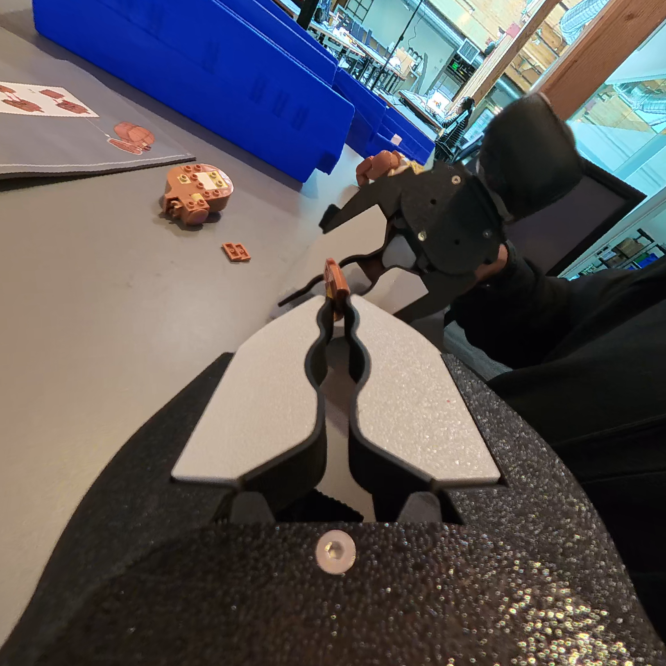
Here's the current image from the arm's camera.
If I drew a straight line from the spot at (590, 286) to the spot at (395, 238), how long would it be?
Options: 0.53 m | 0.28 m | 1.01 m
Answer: 0.28 m
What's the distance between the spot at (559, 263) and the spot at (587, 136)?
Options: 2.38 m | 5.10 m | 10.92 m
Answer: 5.10 m
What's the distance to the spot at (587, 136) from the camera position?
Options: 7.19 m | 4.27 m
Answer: 4.27 m
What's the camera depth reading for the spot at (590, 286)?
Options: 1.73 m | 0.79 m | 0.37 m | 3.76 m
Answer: 0.37 m
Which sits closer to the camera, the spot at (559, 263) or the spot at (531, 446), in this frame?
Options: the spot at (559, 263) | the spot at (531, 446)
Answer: the spot at (531, 446)
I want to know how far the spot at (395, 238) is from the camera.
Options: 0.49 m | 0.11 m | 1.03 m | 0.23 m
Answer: 0.23 m
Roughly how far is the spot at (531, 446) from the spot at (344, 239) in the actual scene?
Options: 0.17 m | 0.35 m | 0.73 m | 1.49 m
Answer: 0.17 m
